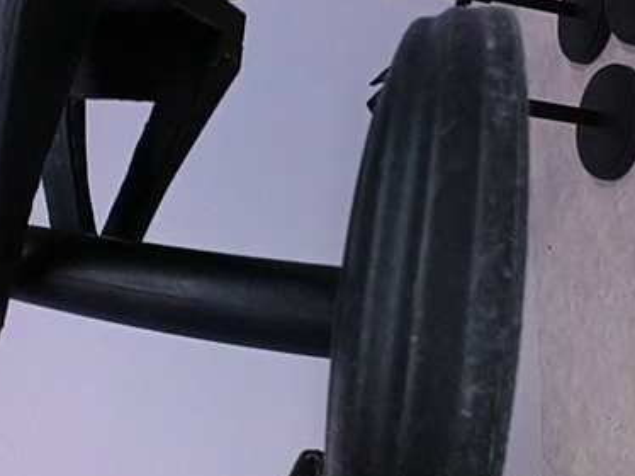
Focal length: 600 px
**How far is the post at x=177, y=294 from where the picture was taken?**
10.9 centimetres

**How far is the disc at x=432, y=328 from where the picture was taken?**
5.5 centimetres

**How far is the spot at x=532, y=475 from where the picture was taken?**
59.6 centimetres

